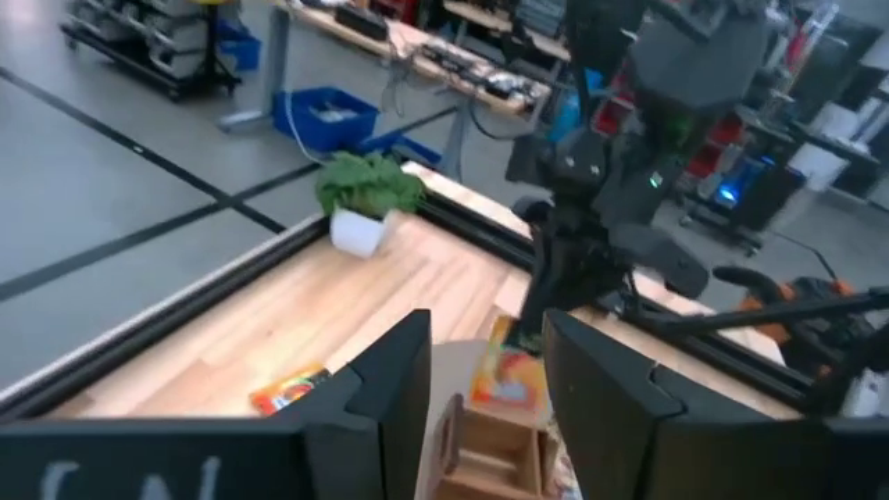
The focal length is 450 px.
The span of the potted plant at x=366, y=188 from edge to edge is 12 cm.
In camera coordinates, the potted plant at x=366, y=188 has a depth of 54 cm.
